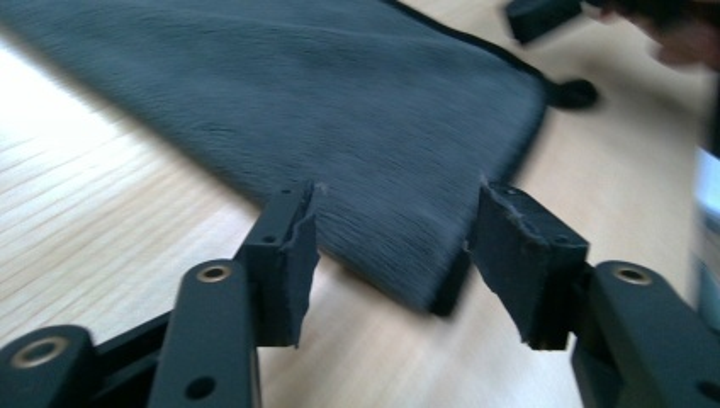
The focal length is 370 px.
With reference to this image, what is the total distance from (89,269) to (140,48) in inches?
4.57

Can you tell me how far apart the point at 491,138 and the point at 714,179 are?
0.507 feet

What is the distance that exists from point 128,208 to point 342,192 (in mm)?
82

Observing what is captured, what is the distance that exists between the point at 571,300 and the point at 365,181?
0.104 meters

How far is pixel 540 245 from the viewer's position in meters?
0.073

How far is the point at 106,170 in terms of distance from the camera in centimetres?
14.3

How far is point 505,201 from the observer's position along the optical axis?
0.091 meters

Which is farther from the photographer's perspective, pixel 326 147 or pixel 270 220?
pixel 326 147

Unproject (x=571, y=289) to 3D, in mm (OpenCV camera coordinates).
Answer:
(42, 17, 73)

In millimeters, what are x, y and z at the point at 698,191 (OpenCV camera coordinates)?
(202, -8, 219)

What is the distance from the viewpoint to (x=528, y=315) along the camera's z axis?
7.7cm

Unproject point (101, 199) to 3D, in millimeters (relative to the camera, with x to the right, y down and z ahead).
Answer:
(-96, -2, 136)

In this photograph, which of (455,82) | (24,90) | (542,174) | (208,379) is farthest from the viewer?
(455,82)

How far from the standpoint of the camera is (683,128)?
25.7cm

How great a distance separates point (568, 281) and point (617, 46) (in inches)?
13.19

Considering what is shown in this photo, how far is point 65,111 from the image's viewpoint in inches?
6.10

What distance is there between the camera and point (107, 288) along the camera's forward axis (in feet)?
0.392

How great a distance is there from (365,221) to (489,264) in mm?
65

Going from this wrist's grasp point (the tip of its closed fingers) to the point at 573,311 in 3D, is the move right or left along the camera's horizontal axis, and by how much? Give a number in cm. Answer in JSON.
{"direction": "right", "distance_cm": 3.3}

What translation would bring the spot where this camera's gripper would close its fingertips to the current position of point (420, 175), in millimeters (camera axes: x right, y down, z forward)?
(18, -15, 62)

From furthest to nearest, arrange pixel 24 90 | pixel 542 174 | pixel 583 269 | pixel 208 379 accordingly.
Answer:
pixel 542 174
pixel 24 90
pixel 583 269
pixel 208 379

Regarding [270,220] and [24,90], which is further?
[24,90]

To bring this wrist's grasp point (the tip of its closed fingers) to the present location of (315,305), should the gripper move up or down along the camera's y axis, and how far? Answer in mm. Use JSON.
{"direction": "down", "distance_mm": 34}

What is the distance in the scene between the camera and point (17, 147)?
0.141 meters

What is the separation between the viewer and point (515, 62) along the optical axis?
246 millimetres

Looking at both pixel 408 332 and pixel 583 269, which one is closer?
pixel 583 269

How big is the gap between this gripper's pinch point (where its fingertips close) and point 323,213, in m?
0.042
